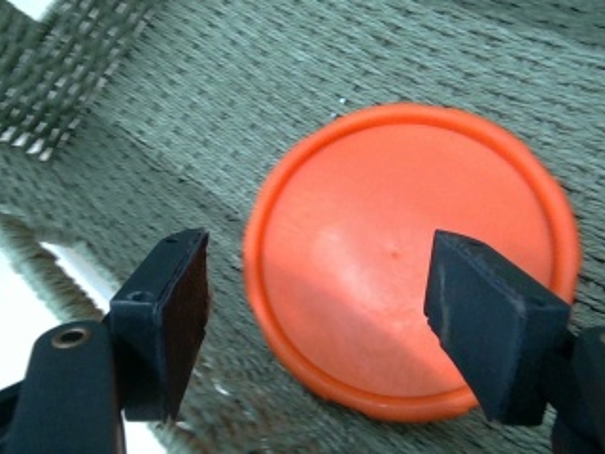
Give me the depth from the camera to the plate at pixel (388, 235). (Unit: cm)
20 cm
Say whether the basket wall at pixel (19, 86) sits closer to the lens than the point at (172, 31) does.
Yes
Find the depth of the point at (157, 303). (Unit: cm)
7 cm
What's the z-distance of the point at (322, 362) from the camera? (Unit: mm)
196 mm
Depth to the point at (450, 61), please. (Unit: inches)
9 in
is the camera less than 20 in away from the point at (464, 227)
Yes
